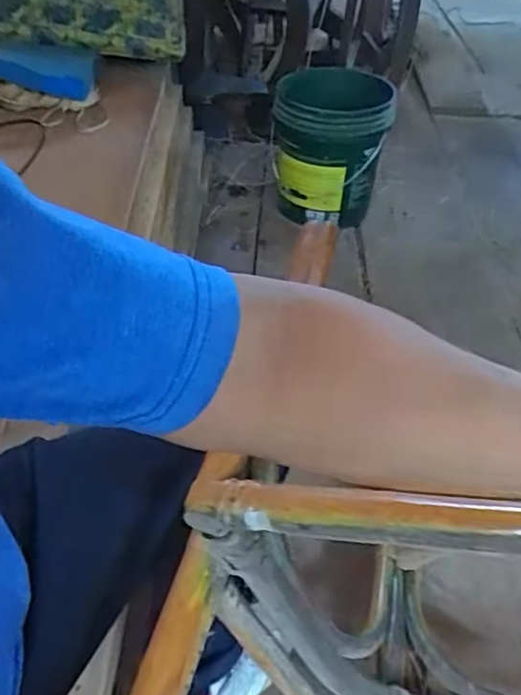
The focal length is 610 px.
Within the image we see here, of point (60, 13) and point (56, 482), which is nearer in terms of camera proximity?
point (56, 482)

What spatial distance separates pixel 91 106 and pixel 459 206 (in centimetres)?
92.2

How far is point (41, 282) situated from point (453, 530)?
286mm

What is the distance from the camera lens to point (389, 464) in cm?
28.7

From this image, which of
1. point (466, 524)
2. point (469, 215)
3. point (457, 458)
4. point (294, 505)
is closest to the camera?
point (457, 458)

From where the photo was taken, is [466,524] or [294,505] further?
[294,505]

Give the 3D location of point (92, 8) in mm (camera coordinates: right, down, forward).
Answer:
(-389, -787, 1372)

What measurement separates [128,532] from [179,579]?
0.298 feet

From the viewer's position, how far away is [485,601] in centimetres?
89.9

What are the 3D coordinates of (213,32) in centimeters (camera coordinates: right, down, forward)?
(-18.8, -125.4, 237.2)

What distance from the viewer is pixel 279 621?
1.868 ft

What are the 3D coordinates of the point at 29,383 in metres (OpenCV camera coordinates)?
(-0.090, 0.014, 0.238)

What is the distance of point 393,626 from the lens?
791 mm

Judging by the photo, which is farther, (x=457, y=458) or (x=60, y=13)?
(x=60, y=13)

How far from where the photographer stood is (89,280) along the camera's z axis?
0.224m

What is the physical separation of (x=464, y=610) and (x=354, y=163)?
3.104 ft

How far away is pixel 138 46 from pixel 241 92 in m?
0.328

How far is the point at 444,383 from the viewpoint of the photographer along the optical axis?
28.7 cm

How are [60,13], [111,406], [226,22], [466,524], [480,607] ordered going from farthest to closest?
[226,22] → [60,13] → [480,607] → [466,524] → [111,406]

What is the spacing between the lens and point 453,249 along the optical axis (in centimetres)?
157.8

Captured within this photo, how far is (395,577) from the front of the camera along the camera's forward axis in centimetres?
85.3

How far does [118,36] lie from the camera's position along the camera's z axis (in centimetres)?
136.1
